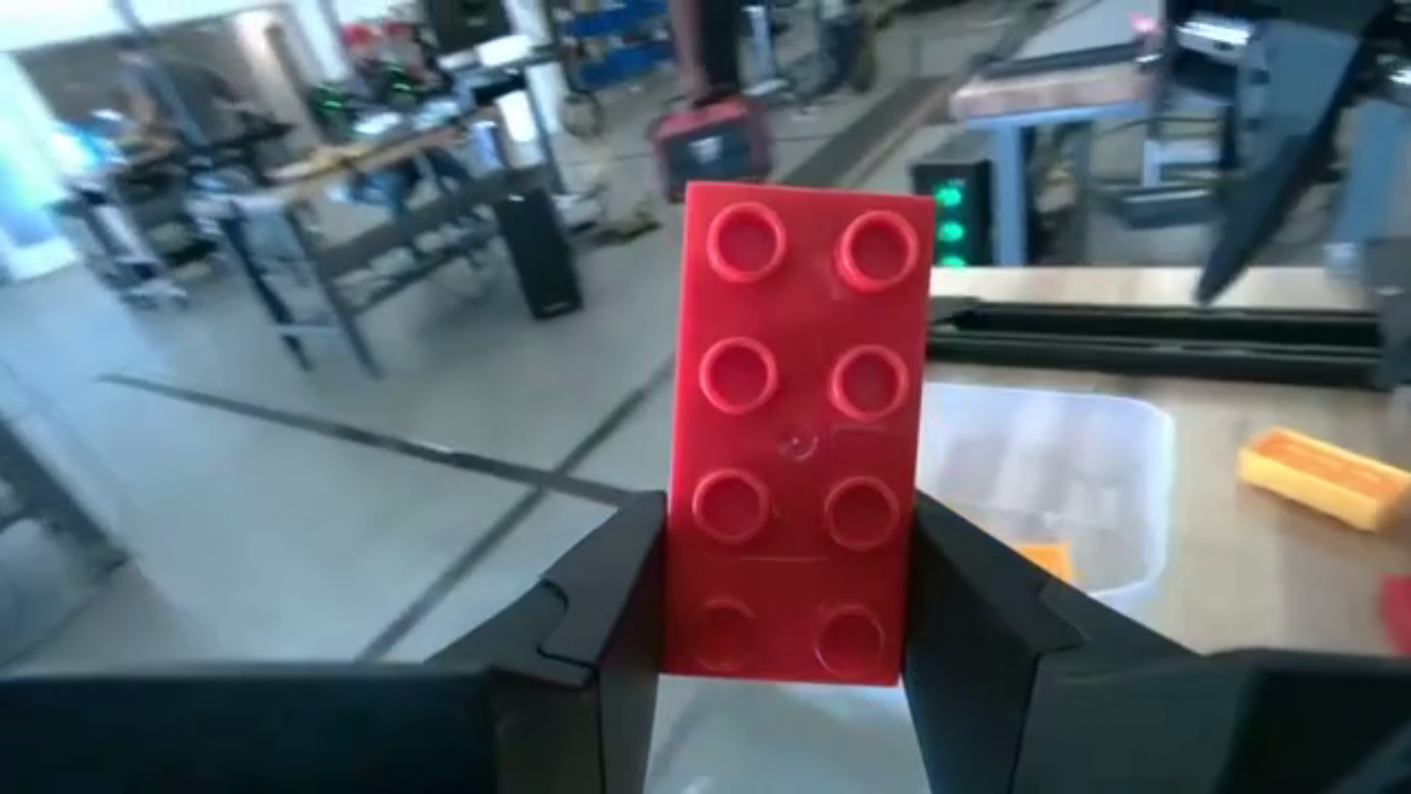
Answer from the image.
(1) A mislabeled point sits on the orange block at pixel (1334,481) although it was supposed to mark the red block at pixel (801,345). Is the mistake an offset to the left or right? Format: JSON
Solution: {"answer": "right"}
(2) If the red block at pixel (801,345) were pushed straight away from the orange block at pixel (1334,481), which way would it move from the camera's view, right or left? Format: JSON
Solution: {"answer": "left"}
